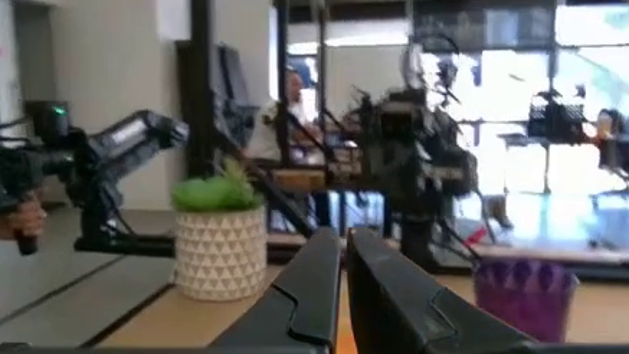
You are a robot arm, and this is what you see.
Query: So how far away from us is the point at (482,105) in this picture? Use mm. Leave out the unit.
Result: 4156
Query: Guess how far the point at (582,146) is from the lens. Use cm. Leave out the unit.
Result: 372.9
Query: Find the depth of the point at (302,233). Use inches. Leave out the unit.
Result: 31.9
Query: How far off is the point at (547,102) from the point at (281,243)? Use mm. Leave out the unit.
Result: 3657
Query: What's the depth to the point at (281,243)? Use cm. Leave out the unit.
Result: 88.9
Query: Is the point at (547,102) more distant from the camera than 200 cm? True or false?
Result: True.
